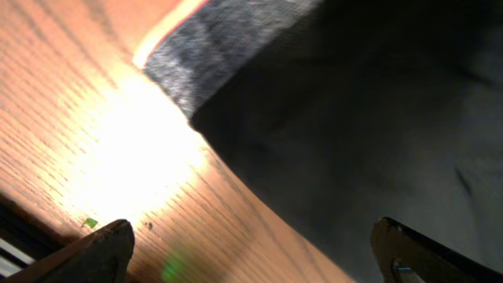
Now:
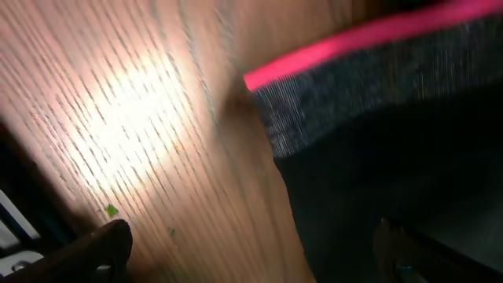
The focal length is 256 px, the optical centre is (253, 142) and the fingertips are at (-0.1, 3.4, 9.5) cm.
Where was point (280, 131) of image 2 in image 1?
[178, 95]
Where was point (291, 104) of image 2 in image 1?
[175, 67]
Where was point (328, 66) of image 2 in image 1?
[195, 18]
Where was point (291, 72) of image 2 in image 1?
[164, 37]
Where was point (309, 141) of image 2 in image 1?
[208, 94]
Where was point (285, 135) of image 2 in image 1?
[183, 97]
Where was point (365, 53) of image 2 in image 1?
out of view
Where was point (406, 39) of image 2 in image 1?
out of view
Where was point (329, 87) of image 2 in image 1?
[207, 36]
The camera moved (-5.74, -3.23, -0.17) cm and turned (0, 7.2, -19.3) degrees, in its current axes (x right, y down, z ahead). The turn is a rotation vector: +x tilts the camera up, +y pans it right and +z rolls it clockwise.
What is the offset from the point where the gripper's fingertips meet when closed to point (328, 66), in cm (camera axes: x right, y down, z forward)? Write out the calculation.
Same point in image 1: (195, 18)
Lens distortion: small
With the camera's turn undone = (195, 18) rotated by (0, -7.2, 19.3) degrees = (207, -3)
Disparity in x = 207 - 328 = -121 px
Pixels from centre = 207 - 253 = -46 px
Depth = (focal length * move right - pixels from centre * move ahead) / disparity = (256 * (-5.74) - (-46) * (-0.17)) / (-121) = (-1469.44 - 7.82) / (-121) = -1477.26 / (-121) = 12.2 cm
Right of the camera = (x - centre x) * depth / focal length = (328 - 253) * 12.2 / 256 = 3.6 cm
Down from the camera = (y - centre y) * depth / focal length = (66 - 142) * 12.2 / 256 = -3.6 cm
From the fingertips = (right, down, depth) - fingertips = (3.6, -3.6, 12.2) - (-0.1, 3.4, 9.5) = (3.7, -7.0, 2.7) cm
Would the fingertips close on that exact spot? no
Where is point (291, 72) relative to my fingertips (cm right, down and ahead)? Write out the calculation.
Same point in image 1: (164, 37)
Lens distortion: small
With the camera's turn undone = (164, 37) rotated by (0, -7.2, 19.3) degrees = (169, 2)
Disparity in x = 169 - 291 = -122 px
Pixels from centre = 169 - 253 = -84 px
Depth = (focal length * move right - pixels from centre * move ahead) / disparity = (256 * (-5.74) - (-84) * (-0.17)) / (-122) = (-1469.44 - 14.28) / (-122) = -1483.72 / (-122) = 12.2 cm
Right of the camera = (x - centre x) * depth / focal length = (291 - 253) * 12.2 / 256 = 1.8 cm
Down from the camera = (y - centre y) * depth / focal length = (72 - 142) * 12.2 / 256 = -3.3 cm
From the fingertips = (right, down, depth) - fingertips = (1.8, -3.3, 12.2) - (-0.1, 3.4, 9.5) = (1.9, -6.7, 2.7) cm
Would the fingertips close on that exact spot? no
